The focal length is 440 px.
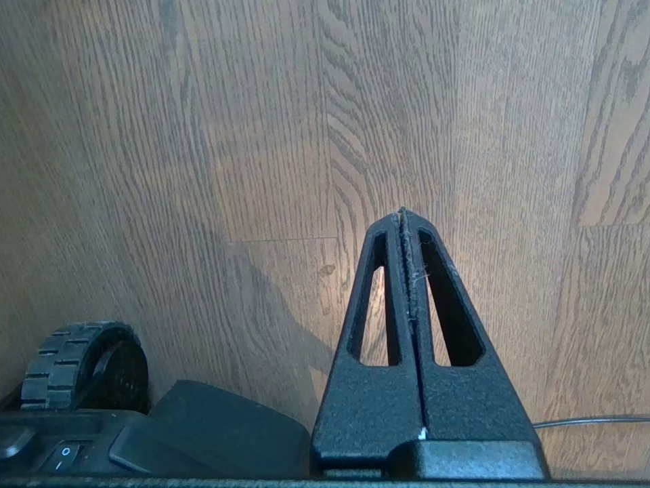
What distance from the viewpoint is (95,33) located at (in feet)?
1.392

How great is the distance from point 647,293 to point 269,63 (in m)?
0.476

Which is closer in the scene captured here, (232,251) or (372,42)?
(372,42)

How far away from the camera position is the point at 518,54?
1.262 feet

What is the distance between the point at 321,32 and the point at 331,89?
1.96 inches

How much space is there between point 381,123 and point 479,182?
116 millimetres

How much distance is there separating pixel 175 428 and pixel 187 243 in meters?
0.195

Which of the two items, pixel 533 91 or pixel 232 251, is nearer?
pixel 533 91

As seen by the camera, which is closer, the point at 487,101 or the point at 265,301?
the point at 487,101

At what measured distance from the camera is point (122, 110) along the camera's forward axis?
0.451 m

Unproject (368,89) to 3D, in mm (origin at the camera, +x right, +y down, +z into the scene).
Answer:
(42, -147, 414)

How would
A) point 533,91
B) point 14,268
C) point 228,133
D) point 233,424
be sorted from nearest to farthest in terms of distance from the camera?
point 533,91
point 228,133
point 233,424
point 14,268

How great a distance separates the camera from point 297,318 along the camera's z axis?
52.5 centimetres

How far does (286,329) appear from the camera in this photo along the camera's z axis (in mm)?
534

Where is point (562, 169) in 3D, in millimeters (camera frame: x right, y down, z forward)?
(239, -75, 418)

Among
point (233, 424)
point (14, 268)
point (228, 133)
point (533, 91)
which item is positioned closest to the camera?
point (533, 91)

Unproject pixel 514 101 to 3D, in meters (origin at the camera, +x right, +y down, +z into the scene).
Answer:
(0.180, -0.136, 0.400)

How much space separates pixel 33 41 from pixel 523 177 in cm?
48.8

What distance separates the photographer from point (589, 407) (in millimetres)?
527

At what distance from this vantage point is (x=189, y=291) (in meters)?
0.528

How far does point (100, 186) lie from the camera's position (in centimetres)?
48.8

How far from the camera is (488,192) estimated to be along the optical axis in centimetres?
43.7

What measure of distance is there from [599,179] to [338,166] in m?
0.266
